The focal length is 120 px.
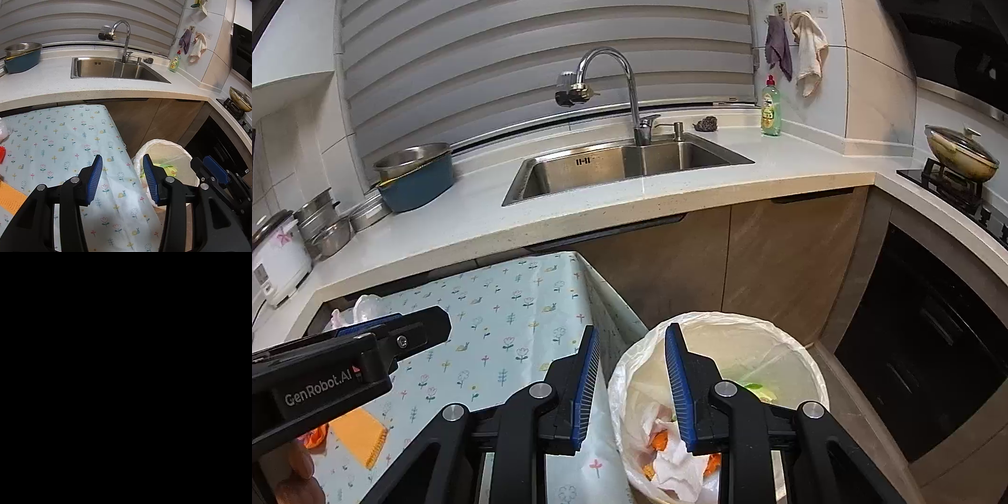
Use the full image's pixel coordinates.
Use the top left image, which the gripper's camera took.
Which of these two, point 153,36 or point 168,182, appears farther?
point 153,36

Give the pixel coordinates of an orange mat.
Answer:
(8, 195)

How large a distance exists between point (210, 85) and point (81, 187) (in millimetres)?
1289

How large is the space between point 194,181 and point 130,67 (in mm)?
864

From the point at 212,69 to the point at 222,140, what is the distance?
23.89 inches

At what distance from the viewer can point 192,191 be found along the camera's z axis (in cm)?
6.9

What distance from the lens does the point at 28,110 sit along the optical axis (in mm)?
350

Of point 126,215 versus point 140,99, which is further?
point 140,99

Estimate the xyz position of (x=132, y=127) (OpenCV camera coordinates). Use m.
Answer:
(0.039, 0.009, 0.692)

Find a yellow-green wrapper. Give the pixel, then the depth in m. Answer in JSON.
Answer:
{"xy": [168, 169], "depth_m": 0.437}

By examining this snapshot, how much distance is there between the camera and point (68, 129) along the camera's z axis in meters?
0.342

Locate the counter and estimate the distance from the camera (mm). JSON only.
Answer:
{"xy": [48, 87], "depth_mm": 373}

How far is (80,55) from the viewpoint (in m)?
0.748

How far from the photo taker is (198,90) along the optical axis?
77.1 cm

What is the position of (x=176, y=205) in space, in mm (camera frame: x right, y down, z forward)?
(31, 48, 56)

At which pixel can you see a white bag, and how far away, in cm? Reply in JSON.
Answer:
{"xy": [170, 144], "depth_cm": 42.1}

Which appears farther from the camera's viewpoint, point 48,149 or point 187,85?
point 187,85

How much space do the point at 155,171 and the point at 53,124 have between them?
1.190 feet

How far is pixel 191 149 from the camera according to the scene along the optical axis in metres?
1.034

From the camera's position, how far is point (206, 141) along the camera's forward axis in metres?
0.859

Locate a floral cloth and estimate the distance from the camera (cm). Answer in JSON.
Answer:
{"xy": [60, 139], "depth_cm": 30.7}

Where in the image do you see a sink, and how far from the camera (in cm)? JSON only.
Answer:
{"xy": [114, 68], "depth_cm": 85.8}

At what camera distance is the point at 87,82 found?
444 millimetres
